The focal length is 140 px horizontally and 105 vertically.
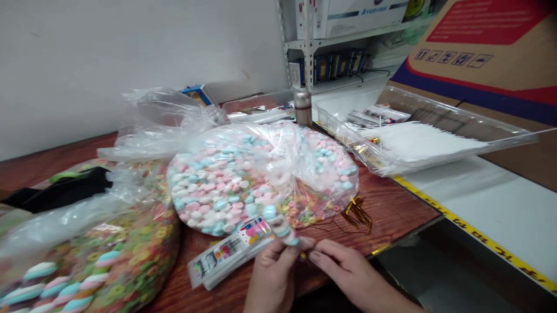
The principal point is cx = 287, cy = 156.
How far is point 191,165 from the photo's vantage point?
365 millimetres

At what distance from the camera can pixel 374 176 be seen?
1.262 feet

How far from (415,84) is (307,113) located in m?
0.37

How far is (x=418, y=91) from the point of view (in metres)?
0.46

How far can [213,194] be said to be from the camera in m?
0.34

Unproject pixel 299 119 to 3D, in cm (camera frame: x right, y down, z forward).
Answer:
(4.8, -19.0, 53.5)

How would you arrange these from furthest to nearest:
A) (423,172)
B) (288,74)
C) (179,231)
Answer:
(288,74), (423,172), (179,231)

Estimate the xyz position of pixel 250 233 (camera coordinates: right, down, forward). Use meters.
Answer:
(-0.076, 0.218, 0.289)

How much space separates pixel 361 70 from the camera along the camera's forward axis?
99.6 centimetres

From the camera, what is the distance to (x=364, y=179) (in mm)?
387

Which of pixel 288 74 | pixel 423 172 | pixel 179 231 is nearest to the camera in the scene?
pixel 179 231

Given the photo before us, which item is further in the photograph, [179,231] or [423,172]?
[423,172]

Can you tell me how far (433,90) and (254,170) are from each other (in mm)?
637

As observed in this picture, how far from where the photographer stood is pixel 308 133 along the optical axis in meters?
0.47

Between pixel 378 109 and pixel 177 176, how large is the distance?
29.83 inches

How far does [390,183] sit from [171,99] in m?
0.76

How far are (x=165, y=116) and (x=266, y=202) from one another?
0.58 metres

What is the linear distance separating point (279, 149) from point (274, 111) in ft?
1.08

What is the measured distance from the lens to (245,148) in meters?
0.41

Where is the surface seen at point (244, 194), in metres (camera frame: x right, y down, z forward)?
(-0.112, 0.137, 0.362)

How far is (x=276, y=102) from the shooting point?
0.86 m

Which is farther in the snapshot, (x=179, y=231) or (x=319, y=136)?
(x=319, y=136)
